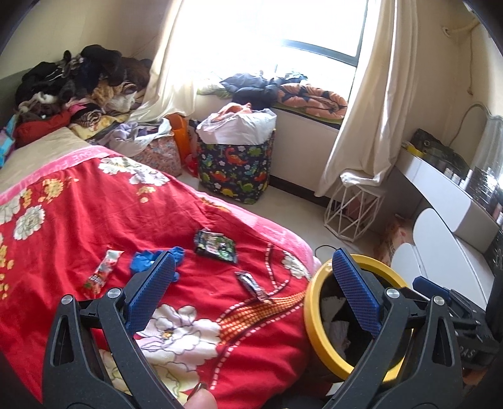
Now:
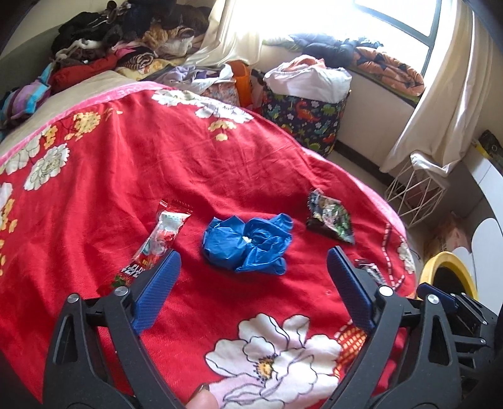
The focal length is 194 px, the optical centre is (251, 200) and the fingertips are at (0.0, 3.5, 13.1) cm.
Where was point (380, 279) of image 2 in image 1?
[252, 283]
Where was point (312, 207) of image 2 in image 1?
[198, 240]
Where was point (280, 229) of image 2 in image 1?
[173, 256]
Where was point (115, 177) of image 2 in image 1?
[80, 231]
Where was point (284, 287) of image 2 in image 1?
[178, 289]
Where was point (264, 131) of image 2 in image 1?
[173, 191]
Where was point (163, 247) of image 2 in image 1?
[110, 269]
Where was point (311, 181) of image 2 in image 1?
[201, 223]
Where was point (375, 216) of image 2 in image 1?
[258, 240]
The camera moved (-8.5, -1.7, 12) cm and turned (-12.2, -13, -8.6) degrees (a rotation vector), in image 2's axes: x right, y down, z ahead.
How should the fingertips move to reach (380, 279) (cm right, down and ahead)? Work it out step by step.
Match in image 1: (252, 283)
Lens distortion: too large to triangulate
Estimated depth ≈ 15.5 cm
Right of the camera ≈ 13.3 cm
Down from the camera ≈ 8.2 cm
Offset = (right, down, depth) - fingertips = (13.3, 8.2, 15.5) - (0.0, 3.5, 13.1) = (13.3, 4.7, 2.4) cm
Is that point where the fingertips would close? no
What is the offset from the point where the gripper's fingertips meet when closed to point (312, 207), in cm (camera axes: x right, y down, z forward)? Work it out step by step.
Match in image 1: (198, 240)
Lens distortion: too large to triangulate
Estimated depth ≈ 19.9 cm
Right of the camera ≈ 6.5 cm
Down from the camera ≈ 0.8 cm
Offset = (right, down, depth) - fingertips = (6.5, 0.8, 19.9) - (0.0, 3.5, 13.1) = (6.5, -2.7, 6.8) cm
Is that point where the fingertips would close? no
